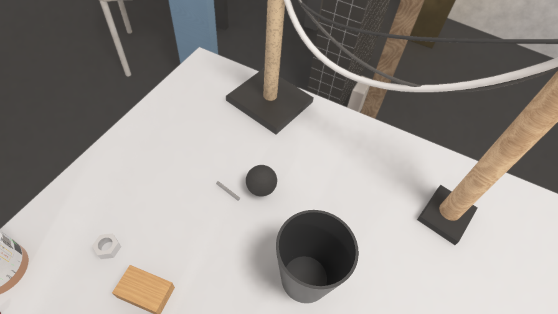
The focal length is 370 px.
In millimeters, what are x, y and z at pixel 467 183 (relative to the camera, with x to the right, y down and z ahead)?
(222, 31, 430)

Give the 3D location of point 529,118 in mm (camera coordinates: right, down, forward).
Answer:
(230, -35, 336)

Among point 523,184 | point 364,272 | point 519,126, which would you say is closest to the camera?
point 519,126

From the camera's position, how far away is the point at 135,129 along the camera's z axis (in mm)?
558

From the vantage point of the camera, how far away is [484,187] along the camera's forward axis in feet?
1.36

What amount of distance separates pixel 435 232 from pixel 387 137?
16.6 centimetres

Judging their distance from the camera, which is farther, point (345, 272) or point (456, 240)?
point (456, 240)

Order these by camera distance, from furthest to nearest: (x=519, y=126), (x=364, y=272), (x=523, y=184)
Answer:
(x=523, y=184) > (x=364, y=272) > (x=519, y=126)

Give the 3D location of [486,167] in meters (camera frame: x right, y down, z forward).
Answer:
(0.225, 0.011, 0.396)

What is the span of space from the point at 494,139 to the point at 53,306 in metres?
2.01

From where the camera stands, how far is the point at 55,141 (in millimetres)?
1680

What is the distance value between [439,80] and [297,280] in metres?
2.08

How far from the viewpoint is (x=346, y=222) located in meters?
0.49

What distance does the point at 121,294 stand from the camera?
397mm

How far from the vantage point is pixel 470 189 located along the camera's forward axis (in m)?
0.43

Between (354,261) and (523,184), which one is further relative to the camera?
(523,184)

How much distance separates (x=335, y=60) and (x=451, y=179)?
115.5 centimetres

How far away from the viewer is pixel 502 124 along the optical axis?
1937 mm

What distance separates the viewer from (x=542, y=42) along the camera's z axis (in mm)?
301

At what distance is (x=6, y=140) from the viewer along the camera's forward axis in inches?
65.60

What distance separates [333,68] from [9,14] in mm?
2551

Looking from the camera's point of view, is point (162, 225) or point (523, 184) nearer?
point (162, 225)

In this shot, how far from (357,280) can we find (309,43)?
0.992 feet
